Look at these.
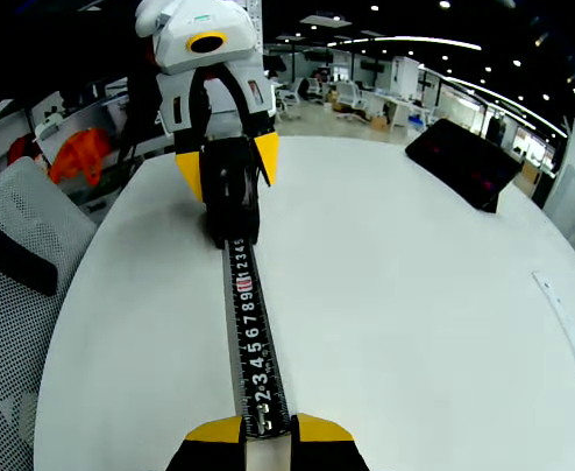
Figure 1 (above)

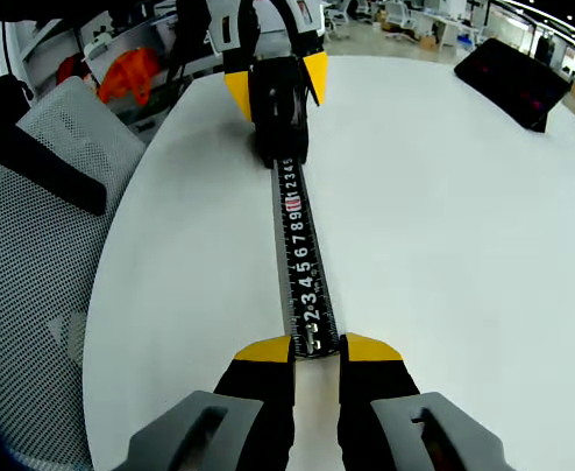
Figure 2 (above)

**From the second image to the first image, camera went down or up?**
Up.

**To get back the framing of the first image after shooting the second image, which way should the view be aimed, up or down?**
Up.

